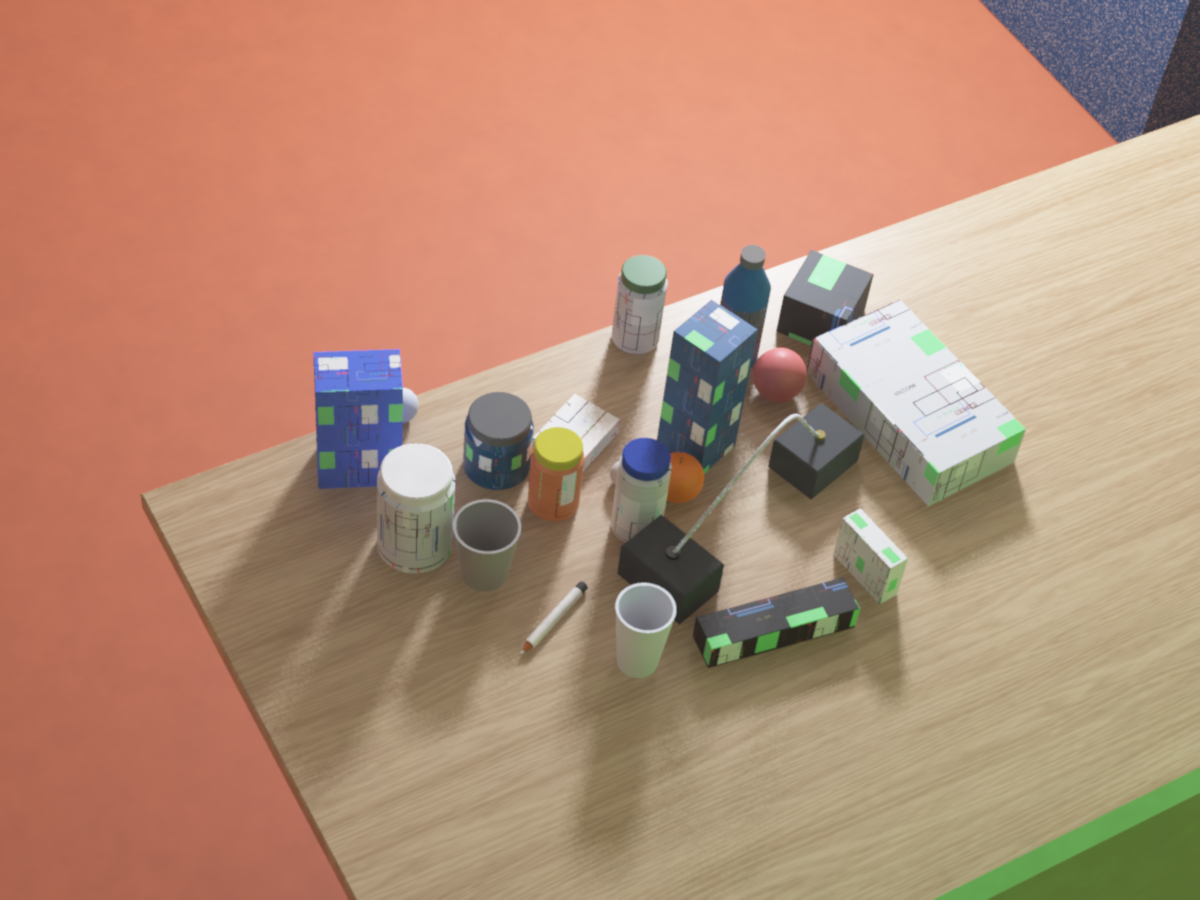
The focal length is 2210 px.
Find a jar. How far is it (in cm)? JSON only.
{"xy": [556, 474], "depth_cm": 252.4}
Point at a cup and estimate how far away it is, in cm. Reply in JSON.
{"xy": [486, 543], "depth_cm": 254.2}
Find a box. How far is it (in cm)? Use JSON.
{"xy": [706, 384], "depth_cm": 253.6}
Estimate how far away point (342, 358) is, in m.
2.501
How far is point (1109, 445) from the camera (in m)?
2.740
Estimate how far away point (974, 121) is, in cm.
408.2
